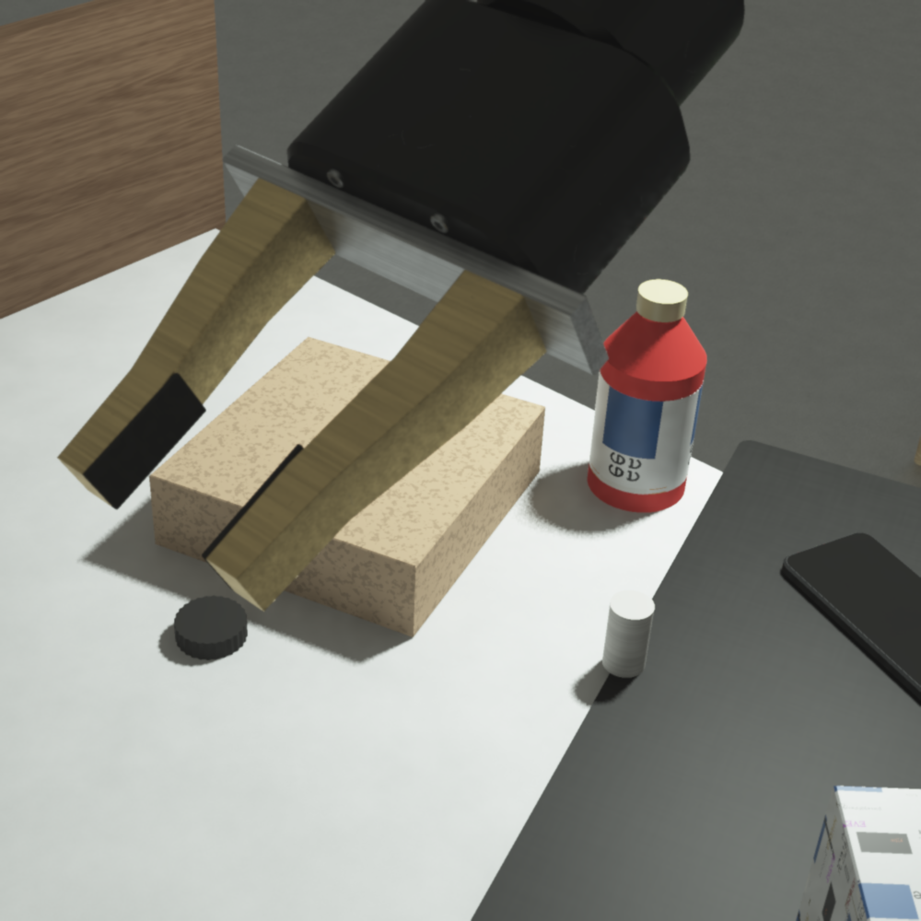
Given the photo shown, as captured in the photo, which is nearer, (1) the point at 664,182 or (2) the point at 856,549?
(1) the point at 664,182

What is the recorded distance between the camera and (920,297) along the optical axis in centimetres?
317.8

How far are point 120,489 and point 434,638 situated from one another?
525mm

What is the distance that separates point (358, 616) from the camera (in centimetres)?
86.6

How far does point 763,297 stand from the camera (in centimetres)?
315.0

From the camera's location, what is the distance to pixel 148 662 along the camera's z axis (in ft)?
2.72

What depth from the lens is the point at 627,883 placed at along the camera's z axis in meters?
0.72

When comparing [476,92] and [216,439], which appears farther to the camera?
[216,439]

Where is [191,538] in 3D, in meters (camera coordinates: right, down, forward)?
(-0.163, 0.047, 0.896)

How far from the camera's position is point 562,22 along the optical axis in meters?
0.35

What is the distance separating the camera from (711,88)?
13.513 feet

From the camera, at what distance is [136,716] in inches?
31.31

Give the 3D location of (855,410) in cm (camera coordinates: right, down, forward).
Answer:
(74.8, -9.5, 280.2)

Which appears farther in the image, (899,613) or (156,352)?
(899,613)

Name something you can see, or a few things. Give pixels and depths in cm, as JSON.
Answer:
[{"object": "box", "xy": [390, 536], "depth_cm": 84.5}, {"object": "cap", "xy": [211, 627], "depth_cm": 83.7}]

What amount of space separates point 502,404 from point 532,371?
1.91m

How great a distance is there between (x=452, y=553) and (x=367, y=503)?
0.55m

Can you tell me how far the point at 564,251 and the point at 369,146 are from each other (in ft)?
0.18
